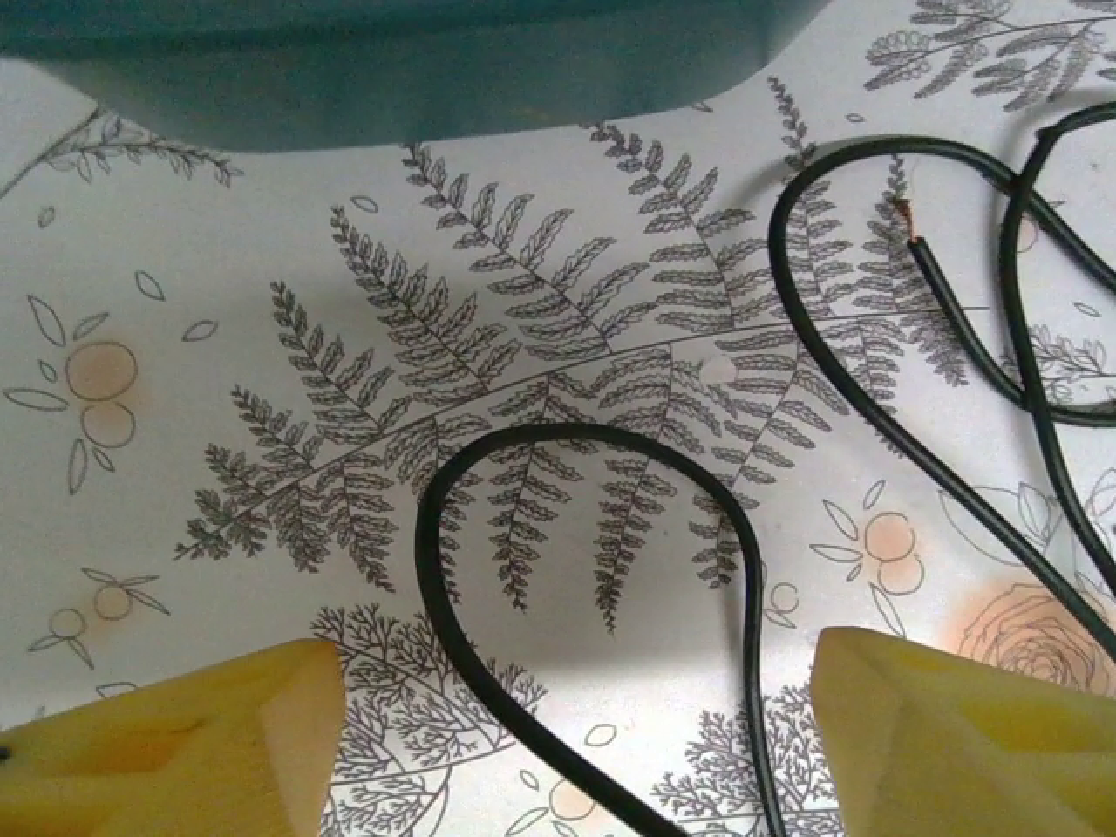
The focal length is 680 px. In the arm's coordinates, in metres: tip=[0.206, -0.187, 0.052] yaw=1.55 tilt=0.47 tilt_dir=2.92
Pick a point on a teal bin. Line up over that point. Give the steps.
Teal bin: pixel (668, 44)
Going straight down, the gripper lands at: (555, 599)
Gap right in the picture ≈ 0.013 m
Gap up in the picture ≈ 0.083 m
Picture right, in the arm's axes = (cos(yaw), sin(yaw)) = (cos(1.55), sin(1.55)) = (0.021, 1.000)
Picture up, in the arm's axes = (-sin(yaw), cos(yaw)) = (-1.000, 0.021)
Move = gap right * picture right + gap up * picture up = 0.013 * (0.021, 1.000) + 0.083 * (-1.000, 0.021) = (-0.083, 0.015) m
Target = tip + move = (0.206, -0.187) + (-0.083, 0.015) = (0.123, -0.172) m
Length of the move = sqrt((-0.083)^2 + 0.015^2) = 0.084 m
Lined up already (within 0.02 m)? 0.084 >= 0.02, so no
